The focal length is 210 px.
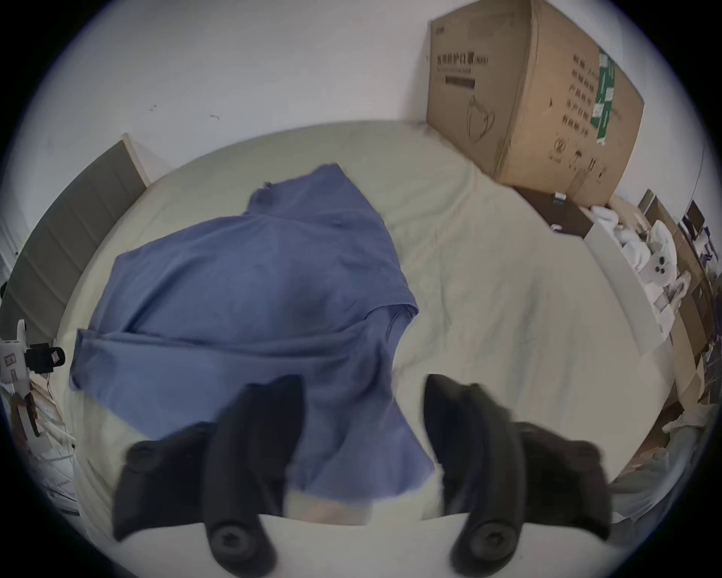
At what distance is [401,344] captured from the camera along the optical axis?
192 mm

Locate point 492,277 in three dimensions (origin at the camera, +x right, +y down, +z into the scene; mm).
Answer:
(161, -14, 231)

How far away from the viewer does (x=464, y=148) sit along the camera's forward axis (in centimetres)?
48.6

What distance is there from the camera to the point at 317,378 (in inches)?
6.79

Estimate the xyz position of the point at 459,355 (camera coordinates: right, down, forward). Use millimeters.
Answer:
(93, 62, 183)

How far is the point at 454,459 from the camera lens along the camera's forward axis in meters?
0.063

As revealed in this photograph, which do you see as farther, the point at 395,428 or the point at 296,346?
the point at 296,346

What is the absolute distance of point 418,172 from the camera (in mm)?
386

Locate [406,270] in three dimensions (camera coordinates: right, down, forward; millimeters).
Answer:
(52, -22, 240)

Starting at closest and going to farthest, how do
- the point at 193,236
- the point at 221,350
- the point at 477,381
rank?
the point at 477,381 < the point at 221,350 < the point at 193,236

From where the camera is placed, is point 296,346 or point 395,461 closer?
point 395,461

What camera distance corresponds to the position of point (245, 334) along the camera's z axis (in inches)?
7.94

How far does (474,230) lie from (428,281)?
0.429 feet

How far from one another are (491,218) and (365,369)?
0.306 metres

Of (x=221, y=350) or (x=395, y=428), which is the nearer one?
(x=395, y=428)

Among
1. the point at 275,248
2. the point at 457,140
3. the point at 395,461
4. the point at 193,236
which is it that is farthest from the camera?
the point at 457,140

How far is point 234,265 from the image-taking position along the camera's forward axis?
259 millimetres

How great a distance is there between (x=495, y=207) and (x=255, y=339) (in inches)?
16.63

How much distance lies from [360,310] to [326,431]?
0.377 feet

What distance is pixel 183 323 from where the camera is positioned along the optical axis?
0.209 meters

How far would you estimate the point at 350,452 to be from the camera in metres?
0.136

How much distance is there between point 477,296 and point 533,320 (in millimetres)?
80

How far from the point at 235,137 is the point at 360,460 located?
115.4cm
